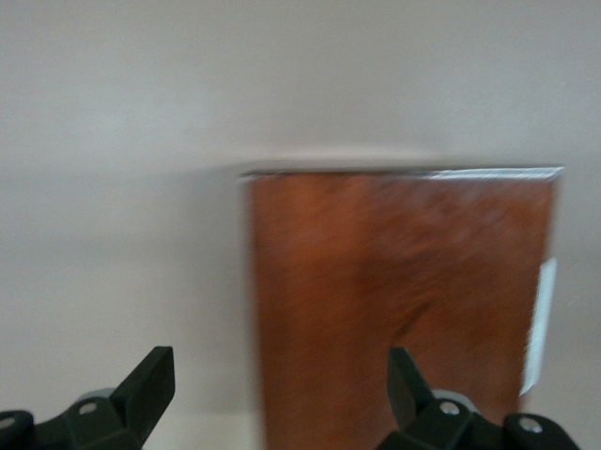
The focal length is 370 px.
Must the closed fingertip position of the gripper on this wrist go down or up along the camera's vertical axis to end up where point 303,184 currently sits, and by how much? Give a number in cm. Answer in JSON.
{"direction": "up", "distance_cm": 9.9}

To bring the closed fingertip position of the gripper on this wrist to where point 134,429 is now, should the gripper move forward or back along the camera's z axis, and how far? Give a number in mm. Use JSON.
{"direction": "back", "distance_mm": 47}

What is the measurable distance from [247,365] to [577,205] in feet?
1.795

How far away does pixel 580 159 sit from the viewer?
0.505 metres

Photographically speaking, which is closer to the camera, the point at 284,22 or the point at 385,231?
the point at 385,231

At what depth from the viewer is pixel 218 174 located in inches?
19.82

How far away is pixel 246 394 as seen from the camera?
585 millimetres

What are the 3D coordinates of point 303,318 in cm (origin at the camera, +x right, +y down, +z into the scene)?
(0.0, 8.0, 32.4)

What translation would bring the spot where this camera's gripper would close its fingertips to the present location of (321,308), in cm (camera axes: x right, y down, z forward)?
(2.6, 0.9, 15.8)

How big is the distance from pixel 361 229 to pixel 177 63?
0.343 metres

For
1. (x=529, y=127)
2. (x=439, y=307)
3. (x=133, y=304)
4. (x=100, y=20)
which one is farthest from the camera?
(x=133, y=304)

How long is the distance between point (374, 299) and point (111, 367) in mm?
469

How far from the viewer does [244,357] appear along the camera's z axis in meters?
0.570

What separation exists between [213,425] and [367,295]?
0.436 m

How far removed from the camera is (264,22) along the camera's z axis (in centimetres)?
46.0

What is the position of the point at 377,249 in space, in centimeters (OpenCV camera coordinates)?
(6.3, 1.8, 31.0)

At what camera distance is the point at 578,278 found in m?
0.547

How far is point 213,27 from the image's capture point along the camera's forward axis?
0.460 m

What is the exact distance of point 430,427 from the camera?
0.315 ft

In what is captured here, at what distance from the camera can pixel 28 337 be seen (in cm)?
55.5

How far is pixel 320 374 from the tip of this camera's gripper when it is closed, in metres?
0.190

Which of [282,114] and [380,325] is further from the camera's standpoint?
[282,114]

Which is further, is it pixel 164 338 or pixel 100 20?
pixel 164 338

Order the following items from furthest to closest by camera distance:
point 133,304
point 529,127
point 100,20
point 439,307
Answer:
point 133,304 → point 529,127 → point 100,20 → point 439,307

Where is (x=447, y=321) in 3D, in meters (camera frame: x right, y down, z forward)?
(0.130, 0.083, 0.327)

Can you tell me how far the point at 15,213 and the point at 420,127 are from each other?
22.77 inches

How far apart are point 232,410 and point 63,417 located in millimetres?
548
